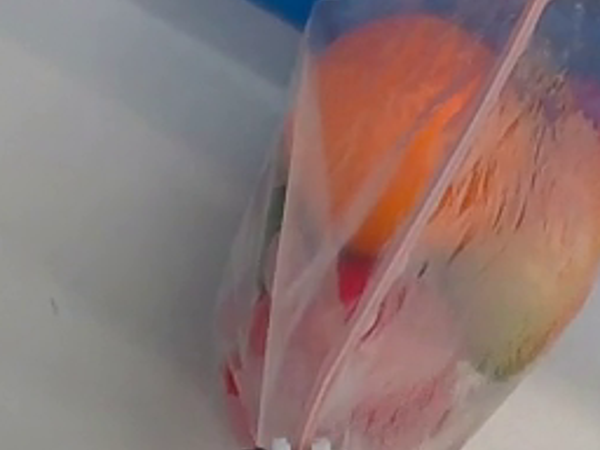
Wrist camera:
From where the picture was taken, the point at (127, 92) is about 49.4 cm away.
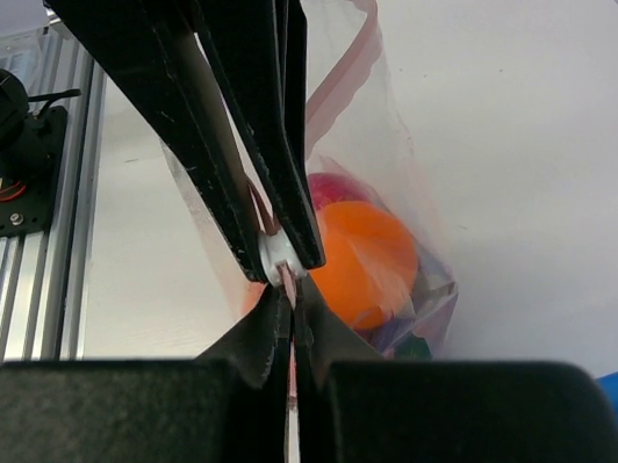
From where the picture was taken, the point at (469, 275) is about 43.2 cm away.
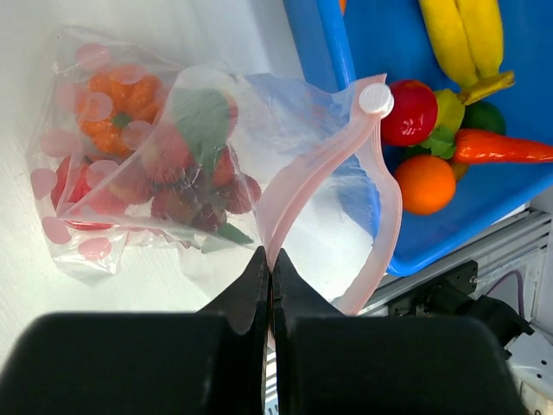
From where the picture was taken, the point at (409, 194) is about 40.5 cm away.
